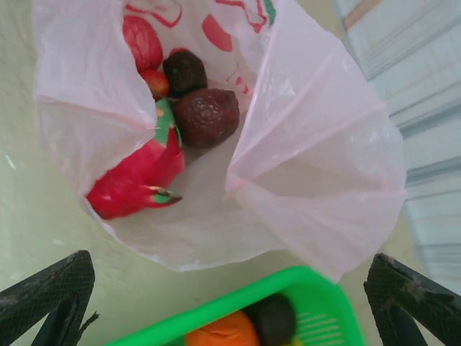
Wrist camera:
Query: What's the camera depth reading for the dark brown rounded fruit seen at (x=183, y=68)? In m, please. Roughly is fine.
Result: 0.33 m
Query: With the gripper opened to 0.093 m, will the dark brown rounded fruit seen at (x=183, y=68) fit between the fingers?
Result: yep
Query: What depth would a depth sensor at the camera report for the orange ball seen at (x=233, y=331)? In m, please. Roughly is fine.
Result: 0.27 m
